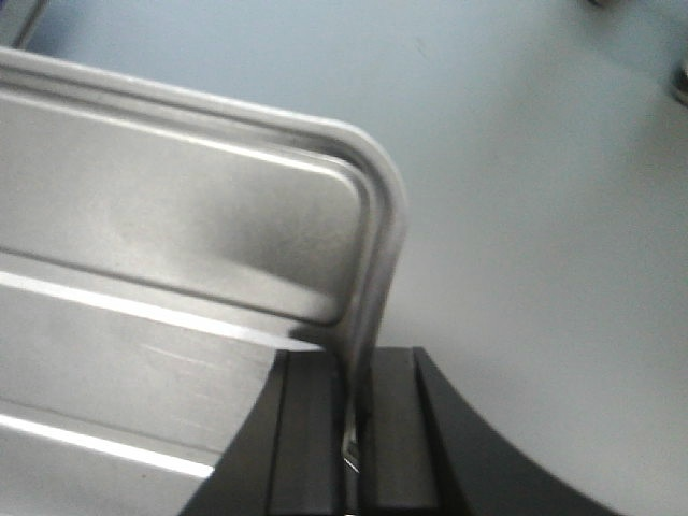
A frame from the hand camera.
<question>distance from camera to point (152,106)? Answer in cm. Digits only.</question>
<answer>11.4</answer>
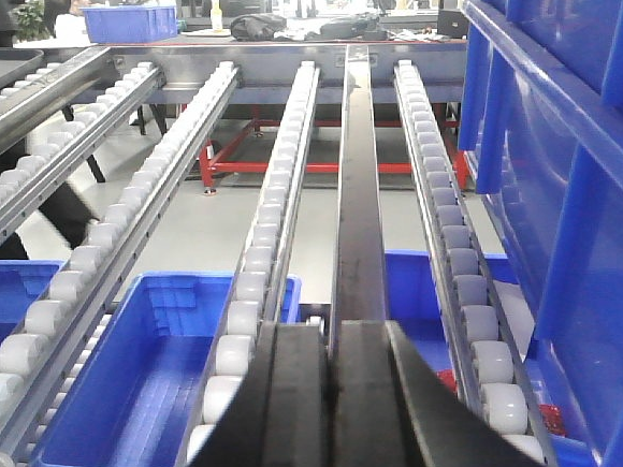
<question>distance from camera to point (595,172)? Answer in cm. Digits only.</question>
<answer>27.8</answer>
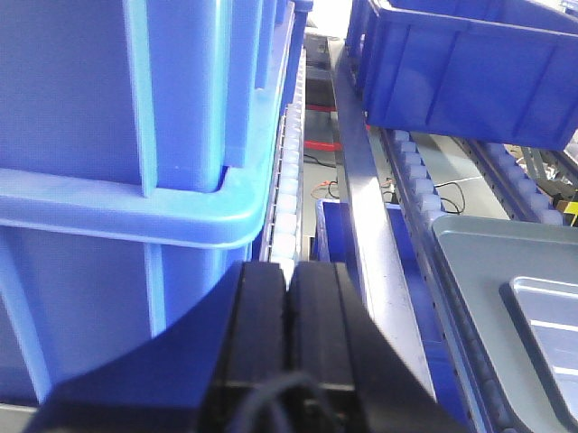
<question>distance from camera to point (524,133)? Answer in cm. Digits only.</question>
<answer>67.8</answer>
